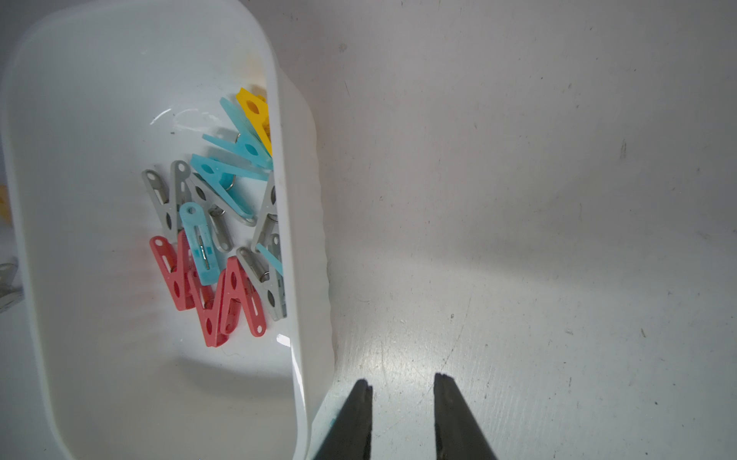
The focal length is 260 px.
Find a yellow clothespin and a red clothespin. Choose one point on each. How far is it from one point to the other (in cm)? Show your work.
Yellow clothespin: pixel (254, 104), depth ~ 16.9 cm
Red clothespin: pixel (175, 262), depth ~ 18.9 cm
Offset across the image ~ 12.0 cm
Depth offset = 18.9 - 16.9 = 2.0 cm
Distance = sqrt(offset across the image**2 + depth offset**2) = sqrt(12.0**2 + 2.0**2) = 12.2 cm
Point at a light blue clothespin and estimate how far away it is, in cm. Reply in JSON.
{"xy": [190, 211], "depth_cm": 17.7}
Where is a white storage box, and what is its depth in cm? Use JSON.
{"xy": [121, 74], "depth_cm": 16.1}
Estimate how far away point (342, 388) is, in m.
0.18
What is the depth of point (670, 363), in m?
0.15
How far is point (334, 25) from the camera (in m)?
0.17
